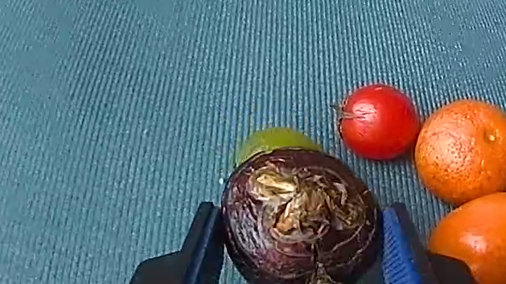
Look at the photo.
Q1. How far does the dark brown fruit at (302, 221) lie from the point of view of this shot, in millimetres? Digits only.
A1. 110

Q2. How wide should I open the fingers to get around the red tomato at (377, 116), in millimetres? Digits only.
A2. 29

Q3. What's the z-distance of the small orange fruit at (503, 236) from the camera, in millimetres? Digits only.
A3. 135

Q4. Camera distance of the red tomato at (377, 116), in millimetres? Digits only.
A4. 170

